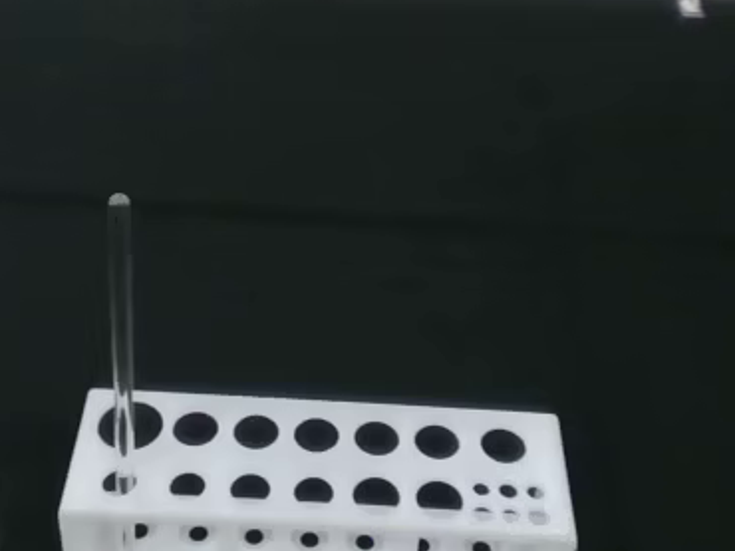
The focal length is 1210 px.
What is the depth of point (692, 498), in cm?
66.6
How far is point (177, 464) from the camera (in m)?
0.556
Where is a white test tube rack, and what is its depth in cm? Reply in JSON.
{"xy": [318, 518], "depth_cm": 53.6}
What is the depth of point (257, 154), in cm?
87.5
